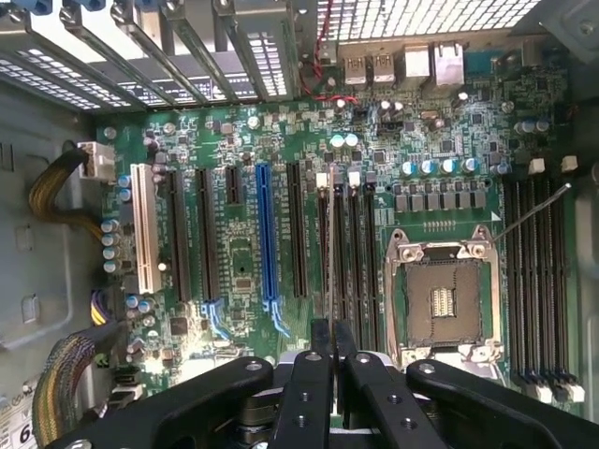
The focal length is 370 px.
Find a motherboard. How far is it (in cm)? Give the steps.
Position in the image: (357, 206)
Edge pixels: (104, 235), (571, 226)
Size in the image = sqrt((571 - 104)**2 + (235 - 226)**2) = 467 px
Physical size ~ 31.3 cm
Depth = focal length * physical size / size in the image = 370 * 31.3 / 467 = 24.8 cm
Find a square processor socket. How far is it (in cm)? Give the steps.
Position in the image: (444, 287)
Edge pixels: (441, 261), (445, 345)
Size in the image = sqrt((445 - 441)**2 + (345 - 261)**2) = 84 px
Physical size ~ 5.7 cm
Depth = focal length * physical size / size in the image = 370 * 5.7 / 84 = 25.1 cm
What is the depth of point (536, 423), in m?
0.076
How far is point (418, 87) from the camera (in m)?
0.238
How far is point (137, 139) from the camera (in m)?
0.250
